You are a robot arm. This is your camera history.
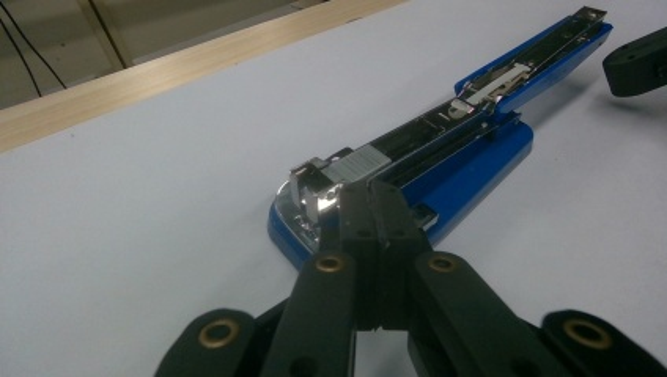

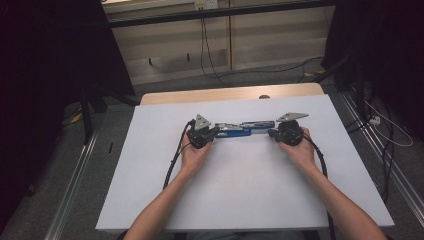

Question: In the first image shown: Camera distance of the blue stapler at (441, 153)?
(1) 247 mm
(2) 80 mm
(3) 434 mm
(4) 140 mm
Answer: 4

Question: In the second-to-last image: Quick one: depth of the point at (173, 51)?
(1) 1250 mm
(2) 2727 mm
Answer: 1

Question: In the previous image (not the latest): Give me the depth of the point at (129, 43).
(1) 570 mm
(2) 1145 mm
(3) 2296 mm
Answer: 2

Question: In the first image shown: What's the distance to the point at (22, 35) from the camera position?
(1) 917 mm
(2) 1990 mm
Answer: 1

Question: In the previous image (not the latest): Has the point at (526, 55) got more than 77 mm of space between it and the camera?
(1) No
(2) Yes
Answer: 2

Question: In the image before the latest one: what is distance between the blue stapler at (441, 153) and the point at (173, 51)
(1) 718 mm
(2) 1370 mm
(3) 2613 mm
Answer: 2

